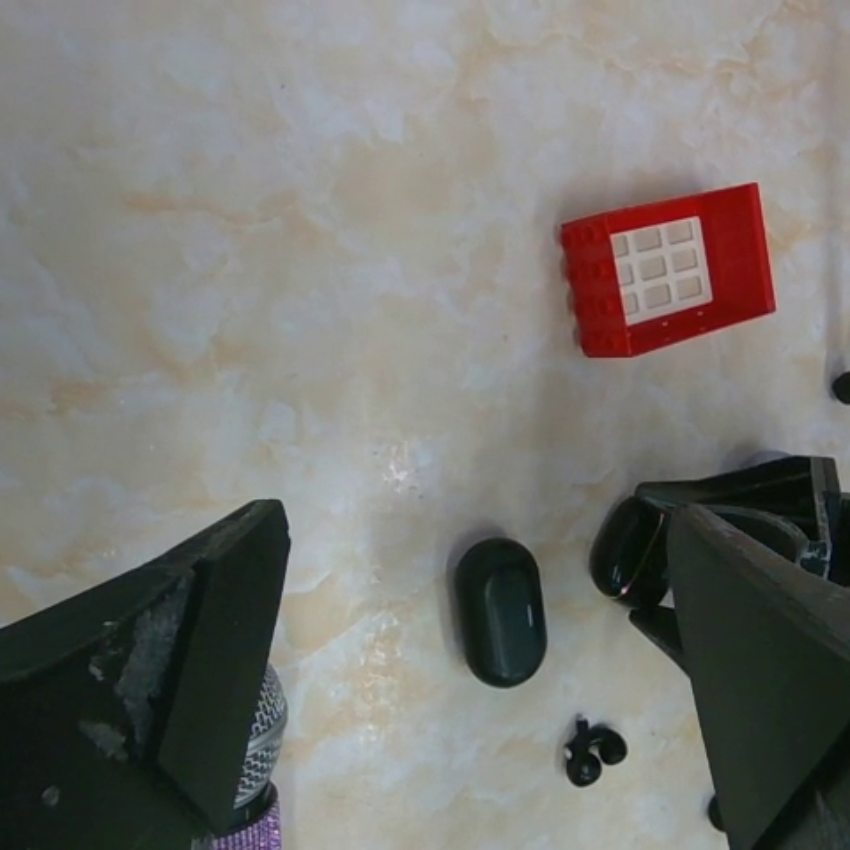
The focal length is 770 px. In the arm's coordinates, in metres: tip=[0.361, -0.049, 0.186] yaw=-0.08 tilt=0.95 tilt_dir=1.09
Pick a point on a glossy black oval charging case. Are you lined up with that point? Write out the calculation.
Glossy black oval charging case: at (498, 583)
Where the gripper would land if lowered straight down: (262, 467)
Gap right in the image ≈ 0.094 m
Gap up in the image ≈ -0.052 m
Image right, in the arm's axes = (cos(yaw), sin(yaw)) = (cos(-0.08), sin(-0.08)) = (0.997, -0.080)
Image up, in the arm's axes = (-sin(yaw), cos(yaw)) = (0.080, 0.997)
Move = gap right * image right + gap up * image up = 0.094 * (0.997, -0.080) + (-0.052) * (0.080, 0.997) = (0.090, -0.059) m
New position = tip + move = (0.361, -0.049) + (0.090, -0.059) = (0.451, -0.108) m
Length of the move = sqrt(0.090^2 + (-0.059)^2) = 0.108 m
Lined up (within 0.02 m)? 0.108 >= 0.02, so no
